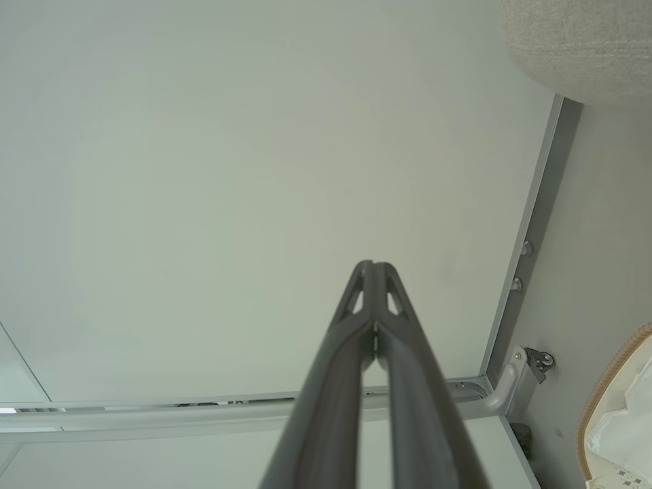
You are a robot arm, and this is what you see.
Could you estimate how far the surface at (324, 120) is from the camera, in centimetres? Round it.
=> about 58 cm
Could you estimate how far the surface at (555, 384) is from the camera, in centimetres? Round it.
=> about 67 cm
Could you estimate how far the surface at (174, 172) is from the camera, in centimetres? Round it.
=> about 62 cm
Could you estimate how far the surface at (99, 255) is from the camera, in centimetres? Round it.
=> about 69 cm
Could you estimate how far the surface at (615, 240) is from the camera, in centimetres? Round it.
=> about 51 cm
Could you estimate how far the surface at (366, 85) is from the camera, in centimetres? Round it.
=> about 55 cm
